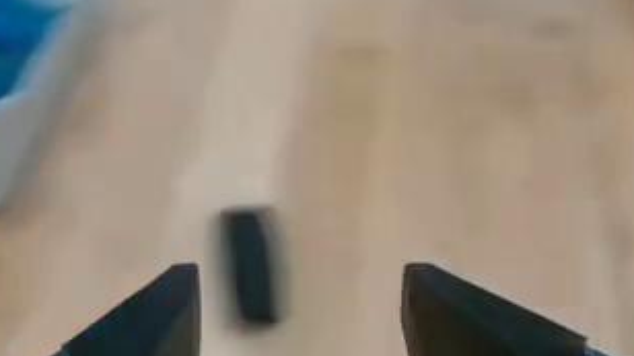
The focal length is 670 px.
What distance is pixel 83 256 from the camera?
294mm

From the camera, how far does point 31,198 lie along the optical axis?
302mm

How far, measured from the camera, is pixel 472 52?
17.48 inches

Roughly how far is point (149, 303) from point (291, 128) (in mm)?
285

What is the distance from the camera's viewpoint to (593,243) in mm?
379

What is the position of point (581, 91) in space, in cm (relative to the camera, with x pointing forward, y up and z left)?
(44.9, 5.5, -16.8)

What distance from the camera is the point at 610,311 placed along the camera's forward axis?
35.5 cm

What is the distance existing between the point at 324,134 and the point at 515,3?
7.96 inches

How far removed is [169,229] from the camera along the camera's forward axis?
0.31m

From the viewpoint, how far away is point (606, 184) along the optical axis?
0.41 meters

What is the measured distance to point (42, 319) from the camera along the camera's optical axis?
27.2cm

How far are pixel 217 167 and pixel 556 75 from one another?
24.2 cm

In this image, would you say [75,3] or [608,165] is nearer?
[75,3]

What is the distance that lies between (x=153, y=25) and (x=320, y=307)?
19.3 cm

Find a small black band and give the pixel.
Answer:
(252,264)

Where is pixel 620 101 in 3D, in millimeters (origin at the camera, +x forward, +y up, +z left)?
(453, 49, -193)

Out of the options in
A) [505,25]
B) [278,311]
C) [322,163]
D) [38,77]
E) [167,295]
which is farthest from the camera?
[505,25]

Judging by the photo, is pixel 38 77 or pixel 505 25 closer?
pixel 38 77
